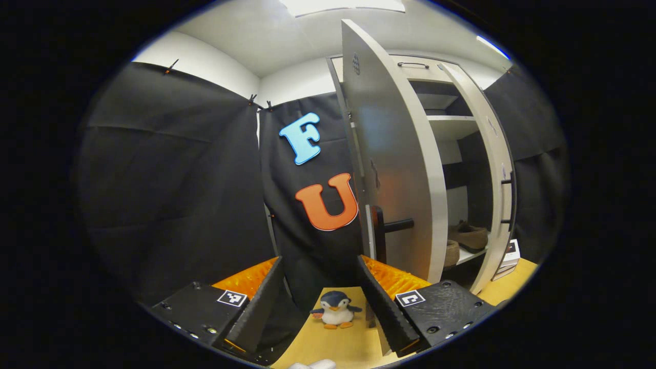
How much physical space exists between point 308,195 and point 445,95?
0.79 m

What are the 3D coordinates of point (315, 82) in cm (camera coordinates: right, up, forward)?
(-10.2, 106.8, 119.6)

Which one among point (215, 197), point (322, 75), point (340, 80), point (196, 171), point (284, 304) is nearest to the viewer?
point (340, 80)

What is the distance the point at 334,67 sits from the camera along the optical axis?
0.34m

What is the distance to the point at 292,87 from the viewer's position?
1.21m

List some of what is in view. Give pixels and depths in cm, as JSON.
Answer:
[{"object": "small penguin plush", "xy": [335, 310], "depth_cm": 40.1}]

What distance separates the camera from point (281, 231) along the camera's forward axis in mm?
846

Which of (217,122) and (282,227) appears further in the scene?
(282,227)

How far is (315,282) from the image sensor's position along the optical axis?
2.721ft

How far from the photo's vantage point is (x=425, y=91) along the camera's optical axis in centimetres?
35.5

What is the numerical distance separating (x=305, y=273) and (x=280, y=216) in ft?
1.38

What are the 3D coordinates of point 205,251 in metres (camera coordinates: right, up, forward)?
(-0.454, -0.274, 0.445)

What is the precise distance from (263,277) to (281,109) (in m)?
1.04

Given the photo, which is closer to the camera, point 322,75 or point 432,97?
point 432,97

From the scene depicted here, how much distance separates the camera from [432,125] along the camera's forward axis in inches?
13.31

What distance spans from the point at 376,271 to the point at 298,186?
0.77m

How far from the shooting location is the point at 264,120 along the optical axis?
2.891 feet

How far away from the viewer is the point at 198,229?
17.44 inches
